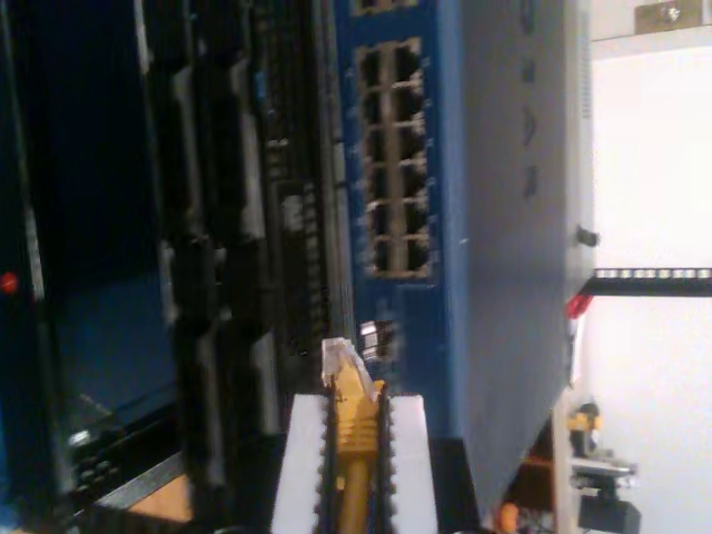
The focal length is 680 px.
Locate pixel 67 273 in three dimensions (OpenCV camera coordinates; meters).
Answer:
(-0.165, 0.005, 0.380)

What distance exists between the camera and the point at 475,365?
10.88 inches

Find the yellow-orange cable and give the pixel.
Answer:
[354,439]

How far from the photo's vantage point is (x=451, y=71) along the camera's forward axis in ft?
0.810

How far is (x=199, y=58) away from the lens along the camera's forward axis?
27.2cm

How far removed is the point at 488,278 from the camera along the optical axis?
0.290m

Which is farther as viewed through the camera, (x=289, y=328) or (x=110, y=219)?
(x=110, y=219)

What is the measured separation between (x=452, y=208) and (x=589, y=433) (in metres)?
1.893

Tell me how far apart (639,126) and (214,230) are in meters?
2.192

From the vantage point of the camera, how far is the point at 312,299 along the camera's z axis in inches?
10.58

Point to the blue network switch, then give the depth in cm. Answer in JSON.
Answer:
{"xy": [490, 223], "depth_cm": 29.0}

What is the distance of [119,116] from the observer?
394mm

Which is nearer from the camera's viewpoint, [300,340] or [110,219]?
[300,340]

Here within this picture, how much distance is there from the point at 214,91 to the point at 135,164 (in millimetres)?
161

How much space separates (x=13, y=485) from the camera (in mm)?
363

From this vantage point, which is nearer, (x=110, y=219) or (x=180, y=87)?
(x=180, y=87)

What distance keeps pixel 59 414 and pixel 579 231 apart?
1.712ft

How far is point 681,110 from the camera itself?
7.097 feet

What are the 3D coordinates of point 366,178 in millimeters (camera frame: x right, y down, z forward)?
(1, -33, 261)
